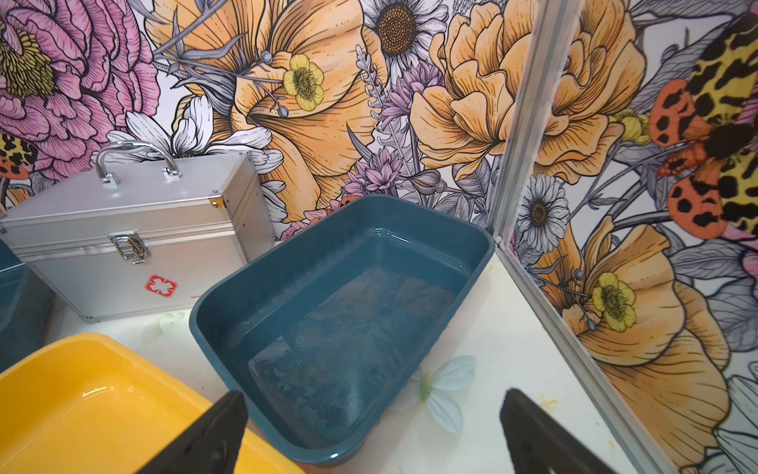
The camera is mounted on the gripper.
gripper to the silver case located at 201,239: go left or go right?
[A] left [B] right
A
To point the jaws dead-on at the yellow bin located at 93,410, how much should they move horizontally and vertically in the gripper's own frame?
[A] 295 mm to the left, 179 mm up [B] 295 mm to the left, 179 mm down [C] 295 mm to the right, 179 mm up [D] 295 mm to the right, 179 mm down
B
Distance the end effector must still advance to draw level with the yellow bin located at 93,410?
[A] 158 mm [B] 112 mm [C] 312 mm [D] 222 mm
B
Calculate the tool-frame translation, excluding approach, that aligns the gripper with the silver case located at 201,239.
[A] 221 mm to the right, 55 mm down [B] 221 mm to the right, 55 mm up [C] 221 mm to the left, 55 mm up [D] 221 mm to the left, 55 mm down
D
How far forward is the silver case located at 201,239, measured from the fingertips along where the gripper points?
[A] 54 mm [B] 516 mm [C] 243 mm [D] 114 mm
C
